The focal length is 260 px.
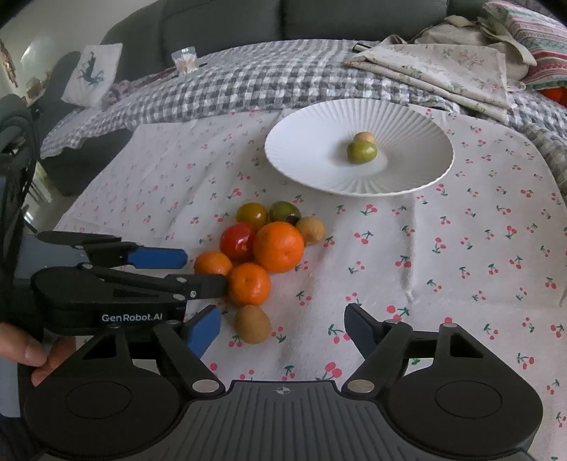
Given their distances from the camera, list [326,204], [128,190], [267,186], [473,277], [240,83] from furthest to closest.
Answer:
[240,83] → [128,190] → [267,186] → [326,204] → [473,277]

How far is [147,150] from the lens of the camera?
0.455m

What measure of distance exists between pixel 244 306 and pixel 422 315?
0.134 metres

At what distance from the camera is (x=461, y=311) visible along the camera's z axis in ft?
0.541

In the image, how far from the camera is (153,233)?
29.3 centimetres

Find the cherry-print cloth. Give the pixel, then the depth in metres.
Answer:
(460, 255), 0.194 metres

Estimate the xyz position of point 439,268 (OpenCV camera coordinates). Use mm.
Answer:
(129, 20, 193)

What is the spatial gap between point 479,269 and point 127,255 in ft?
0.955

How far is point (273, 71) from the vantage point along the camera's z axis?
1.404 feet

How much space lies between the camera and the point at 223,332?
0.649ft

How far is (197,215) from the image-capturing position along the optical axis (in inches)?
11.51

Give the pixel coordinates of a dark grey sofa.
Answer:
(220, 17)

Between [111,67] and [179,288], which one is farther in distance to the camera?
[111,67]

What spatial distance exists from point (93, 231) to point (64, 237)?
205 millimetres

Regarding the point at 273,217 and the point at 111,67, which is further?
the point at 111,67

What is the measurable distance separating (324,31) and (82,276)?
0.930m

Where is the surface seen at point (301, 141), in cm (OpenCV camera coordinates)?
(2.0, -12.7, 30.8)

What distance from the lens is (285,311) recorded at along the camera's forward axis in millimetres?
200

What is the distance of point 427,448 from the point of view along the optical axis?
33mm
